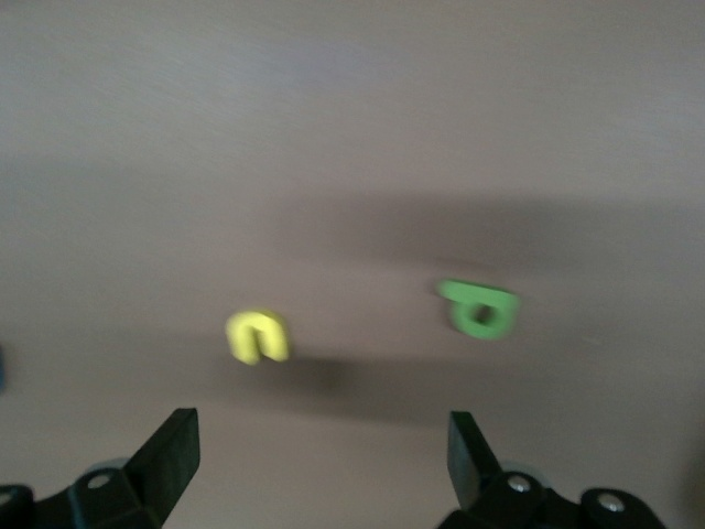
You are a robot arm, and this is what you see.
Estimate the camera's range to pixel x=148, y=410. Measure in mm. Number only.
223

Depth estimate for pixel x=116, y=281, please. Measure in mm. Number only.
207

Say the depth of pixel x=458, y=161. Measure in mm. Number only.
185

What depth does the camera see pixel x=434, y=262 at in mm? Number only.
196

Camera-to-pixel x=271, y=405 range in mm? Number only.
219

